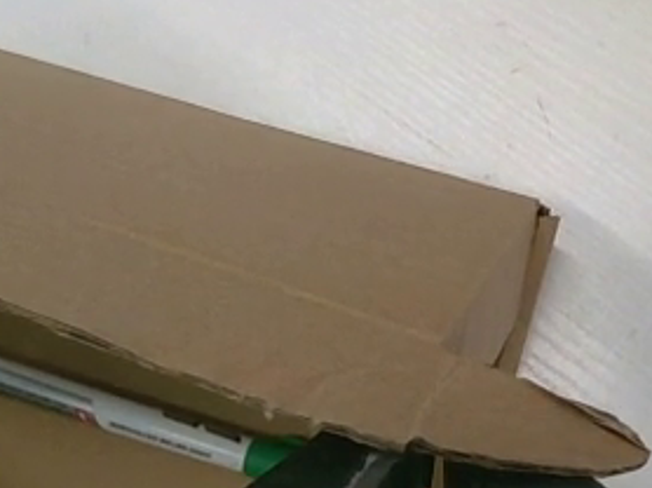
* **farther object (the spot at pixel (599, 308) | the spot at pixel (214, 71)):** The spot at pixel (214, 71).
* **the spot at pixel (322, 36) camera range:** 29.3 centimeters.
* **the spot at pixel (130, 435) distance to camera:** 27.2 centimeters.
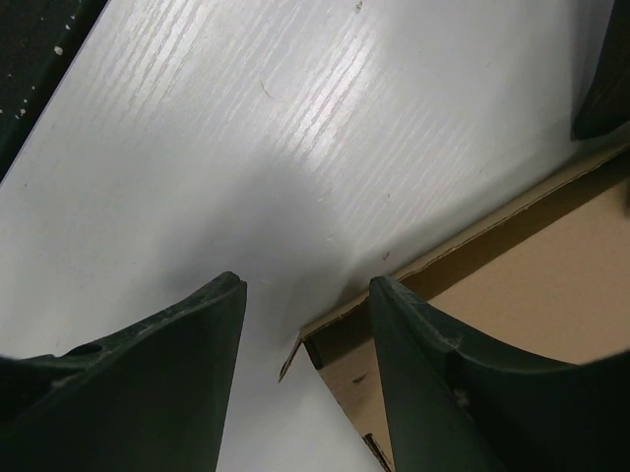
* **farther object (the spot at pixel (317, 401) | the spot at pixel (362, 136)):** The spot at pixel (317, 401).
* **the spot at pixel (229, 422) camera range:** 18.4 centimeters.
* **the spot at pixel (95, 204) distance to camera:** 14.5 centimeters.
